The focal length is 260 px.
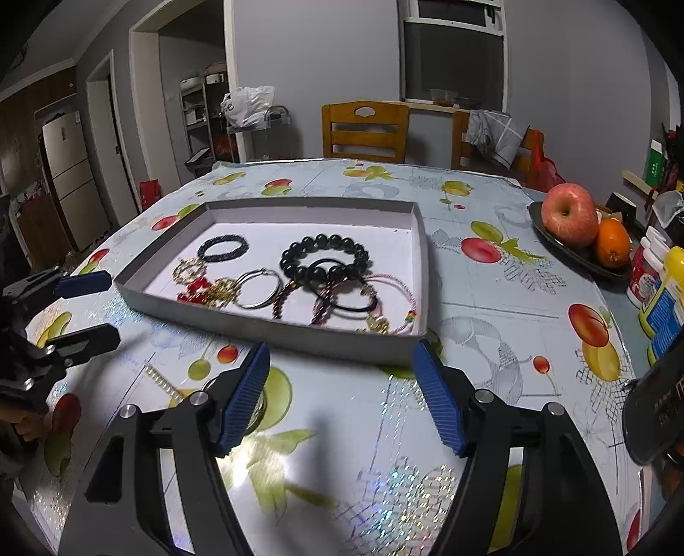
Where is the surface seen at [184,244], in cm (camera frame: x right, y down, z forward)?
(-20.7, -4.8, 30.6)

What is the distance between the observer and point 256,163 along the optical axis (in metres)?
0.609

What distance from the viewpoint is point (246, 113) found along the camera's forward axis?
1.003m

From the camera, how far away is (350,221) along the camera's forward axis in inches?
12.27

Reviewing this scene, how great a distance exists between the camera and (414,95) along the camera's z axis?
1.035 meters

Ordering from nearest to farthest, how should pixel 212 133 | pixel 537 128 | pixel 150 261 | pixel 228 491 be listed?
pixel 228 491
pixel 150 261
pixel 537 128
pixel 212 133

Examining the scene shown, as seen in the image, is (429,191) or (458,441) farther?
(429,191)

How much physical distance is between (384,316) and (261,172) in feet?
1.655

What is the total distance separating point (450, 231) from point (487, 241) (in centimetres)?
5.0

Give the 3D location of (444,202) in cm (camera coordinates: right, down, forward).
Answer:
(16.7, -12.3, 38.1)

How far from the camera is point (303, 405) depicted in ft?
0.490

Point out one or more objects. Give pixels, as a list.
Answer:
- pink cord bracelet (402,291)

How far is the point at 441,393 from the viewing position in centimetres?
8.2

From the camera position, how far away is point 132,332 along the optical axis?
194 millimetres

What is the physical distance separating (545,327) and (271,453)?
236 millimetres

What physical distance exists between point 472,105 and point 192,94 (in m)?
2.384

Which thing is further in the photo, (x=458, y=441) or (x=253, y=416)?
(x=253, y=416)

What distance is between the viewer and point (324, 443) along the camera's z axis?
0.424 feet
